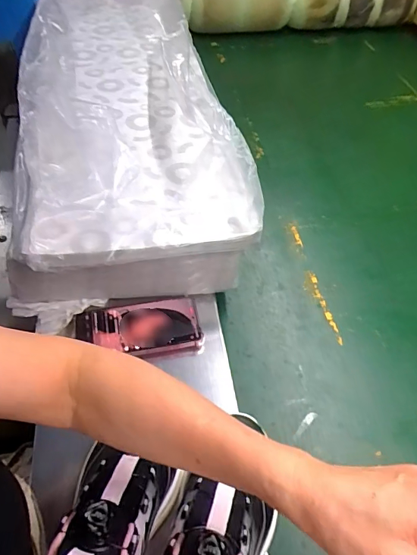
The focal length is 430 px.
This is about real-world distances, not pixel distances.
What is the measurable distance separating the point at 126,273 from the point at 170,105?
33.8cm

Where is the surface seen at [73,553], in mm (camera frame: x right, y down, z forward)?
(-98, 200, 315)

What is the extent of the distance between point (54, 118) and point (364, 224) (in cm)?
54.8

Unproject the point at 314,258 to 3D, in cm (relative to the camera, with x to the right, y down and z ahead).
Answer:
(17.7, -3.1, 72.7)

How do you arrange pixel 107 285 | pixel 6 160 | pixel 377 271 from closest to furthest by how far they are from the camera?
pixel 107 285 → pixel 377 271 → pixel 6 160

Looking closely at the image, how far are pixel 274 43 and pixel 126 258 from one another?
102.9 centimetres

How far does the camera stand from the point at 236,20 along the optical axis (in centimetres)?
160.8

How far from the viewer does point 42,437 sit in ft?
1.560

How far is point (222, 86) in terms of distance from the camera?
47.00 inches

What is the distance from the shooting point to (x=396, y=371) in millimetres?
596

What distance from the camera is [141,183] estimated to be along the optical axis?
1.984 ft

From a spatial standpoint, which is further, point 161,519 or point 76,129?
point 76,129

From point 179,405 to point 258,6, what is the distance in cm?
158.6

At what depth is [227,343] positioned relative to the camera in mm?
613

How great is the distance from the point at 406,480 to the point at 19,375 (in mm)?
261

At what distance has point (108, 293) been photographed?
1.947ft

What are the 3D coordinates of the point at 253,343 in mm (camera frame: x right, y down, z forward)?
(63, 93, 609)

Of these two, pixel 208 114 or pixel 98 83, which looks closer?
pixel 208 114

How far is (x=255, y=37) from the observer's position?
1.311 m

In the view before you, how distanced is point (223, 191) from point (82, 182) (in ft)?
0.597

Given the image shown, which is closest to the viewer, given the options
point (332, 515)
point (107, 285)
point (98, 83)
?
point (332, 515)

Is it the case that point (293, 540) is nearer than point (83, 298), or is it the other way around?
point (293, 540)

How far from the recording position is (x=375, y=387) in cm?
57.8
